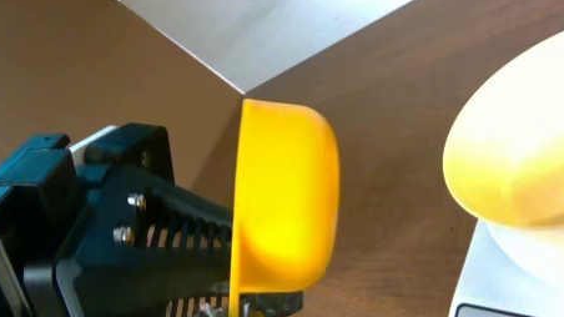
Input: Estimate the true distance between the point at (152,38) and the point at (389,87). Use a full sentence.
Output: A straight line from the point at (152,38) to the point at (389,87) would be 644 millimetres long.
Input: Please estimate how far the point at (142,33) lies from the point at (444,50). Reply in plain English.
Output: Straight-line distance, the point at (142,33) to the point at (444,50): 705 millimetres.
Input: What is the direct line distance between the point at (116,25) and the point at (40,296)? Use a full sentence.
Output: The actual distance between the point at (116,25) and the point at (40,296) is close to 920 millimetres.
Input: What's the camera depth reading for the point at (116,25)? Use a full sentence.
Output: The camera is separated from the point at (116,25) by 903 millimetres.
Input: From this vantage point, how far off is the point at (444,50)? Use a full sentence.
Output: In this image, the depth of the point at (444,50) is roughly 471 millimetres.
